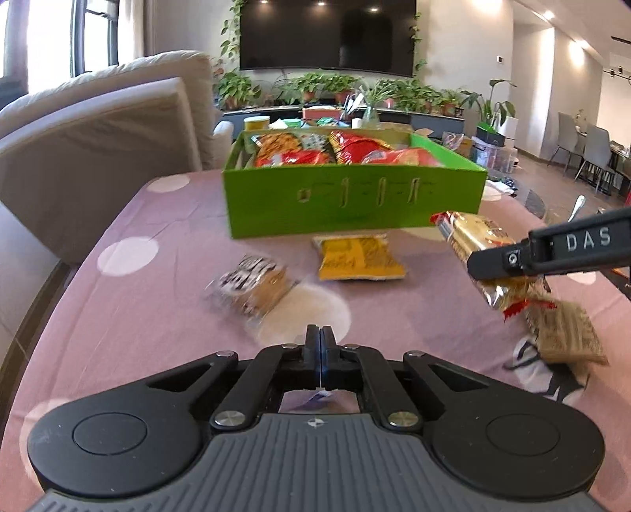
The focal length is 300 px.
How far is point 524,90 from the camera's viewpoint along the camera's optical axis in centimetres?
268.0

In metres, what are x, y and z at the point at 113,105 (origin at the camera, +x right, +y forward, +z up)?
(-0.342, 0.361, 0.269)

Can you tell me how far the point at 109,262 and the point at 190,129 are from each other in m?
0.347

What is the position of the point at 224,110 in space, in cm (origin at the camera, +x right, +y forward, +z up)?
(-71.3, 203.7, 121.8)

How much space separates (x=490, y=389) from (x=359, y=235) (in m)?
0.215

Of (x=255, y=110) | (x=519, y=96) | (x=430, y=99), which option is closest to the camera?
(x=255, y=110)

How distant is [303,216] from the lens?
10.82 inches

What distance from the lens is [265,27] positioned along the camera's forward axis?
180.2cm

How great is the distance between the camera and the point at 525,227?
0.310 metres

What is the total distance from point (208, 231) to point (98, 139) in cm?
35.7

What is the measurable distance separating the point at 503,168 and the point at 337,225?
291.3cm

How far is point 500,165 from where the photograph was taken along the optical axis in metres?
2.336

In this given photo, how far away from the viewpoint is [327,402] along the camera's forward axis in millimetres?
142

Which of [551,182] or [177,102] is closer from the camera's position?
[177,102]

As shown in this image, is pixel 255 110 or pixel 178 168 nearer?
pixel 178 168

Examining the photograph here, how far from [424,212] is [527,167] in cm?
370.7

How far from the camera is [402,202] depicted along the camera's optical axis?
0.281 m

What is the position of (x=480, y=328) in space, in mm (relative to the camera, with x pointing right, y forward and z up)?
(117, 183, -46)

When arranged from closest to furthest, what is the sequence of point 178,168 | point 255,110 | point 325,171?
point 325,171 → point 178,168 → point 255,110

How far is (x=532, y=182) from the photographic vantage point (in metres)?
2.392

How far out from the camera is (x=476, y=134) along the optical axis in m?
2.360

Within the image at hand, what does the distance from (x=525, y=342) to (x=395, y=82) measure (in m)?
2.714

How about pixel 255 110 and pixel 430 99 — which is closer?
pixel 255 110
